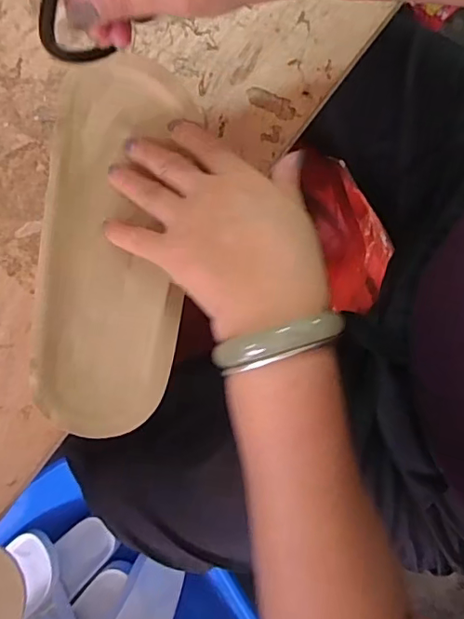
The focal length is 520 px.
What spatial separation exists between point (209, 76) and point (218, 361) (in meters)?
0.232

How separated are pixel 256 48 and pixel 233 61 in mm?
20

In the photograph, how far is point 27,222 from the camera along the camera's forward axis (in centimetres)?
37.1

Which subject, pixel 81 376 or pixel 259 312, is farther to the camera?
pixel 81 376

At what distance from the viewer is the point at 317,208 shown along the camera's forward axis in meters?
0.954

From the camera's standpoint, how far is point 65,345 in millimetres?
323

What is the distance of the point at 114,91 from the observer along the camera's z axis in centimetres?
36.1

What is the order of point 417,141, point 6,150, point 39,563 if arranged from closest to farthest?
point 6,150, point 417,141, point 39,563

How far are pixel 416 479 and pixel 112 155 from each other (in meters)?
0.340

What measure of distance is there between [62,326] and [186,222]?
0.346 feet

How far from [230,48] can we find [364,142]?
282mm

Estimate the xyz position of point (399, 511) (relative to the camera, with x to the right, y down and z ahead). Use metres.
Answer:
(0.143, 0.173, 0.434)

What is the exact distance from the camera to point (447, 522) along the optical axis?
0.425 meters

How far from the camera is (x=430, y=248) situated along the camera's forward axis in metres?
0.436

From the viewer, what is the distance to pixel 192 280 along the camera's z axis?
0.286 metres

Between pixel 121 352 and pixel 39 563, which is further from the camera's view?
pixel 39 563

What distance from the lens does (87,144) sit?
14.09 inches

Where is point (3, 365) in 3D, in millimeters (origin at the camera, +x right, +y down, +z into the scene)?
(-152, 37, 353)

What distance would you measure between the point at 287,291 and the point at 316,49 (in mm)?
229

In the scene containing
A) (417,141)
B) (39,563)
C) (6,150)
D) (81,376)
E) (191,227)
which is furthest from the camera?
(39,563)

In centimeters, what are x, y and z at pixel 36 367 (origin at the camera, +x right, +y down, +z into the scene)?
(-11.7, 3.5, 31.6)

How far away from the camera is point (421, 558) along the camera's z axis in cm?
45.3

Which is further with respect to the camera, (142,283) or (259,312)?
(142,283)
